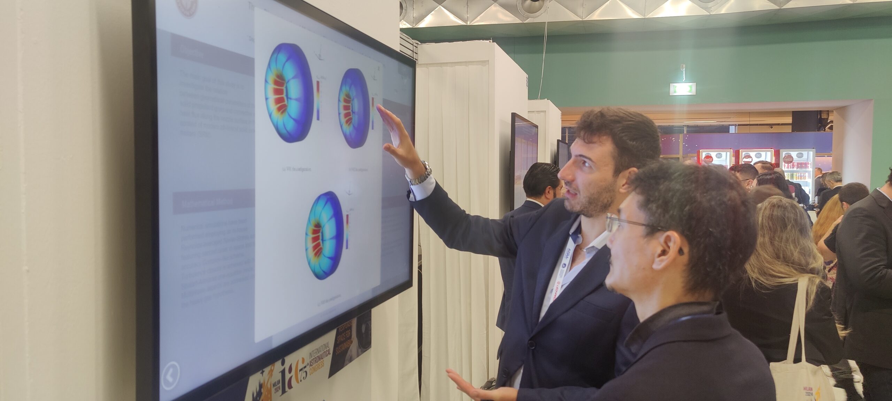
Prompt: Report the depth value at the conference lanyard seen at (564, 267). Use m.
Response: 1.58 m, roughly.

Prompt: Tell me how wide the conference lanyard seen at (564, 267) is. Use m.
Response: 0.02 m wide.

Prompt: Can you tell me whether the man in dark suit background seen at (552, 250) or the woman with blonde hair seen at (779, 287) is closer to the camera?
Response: The man in dark suit background is nearer the lens.

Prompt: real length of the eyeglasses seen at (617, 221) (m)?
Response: 0.16 m, roughly.

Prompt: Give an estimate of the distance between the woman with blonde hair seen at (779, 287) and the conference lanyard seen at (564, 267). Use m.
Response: Roughly 0.76 m in a straight line.

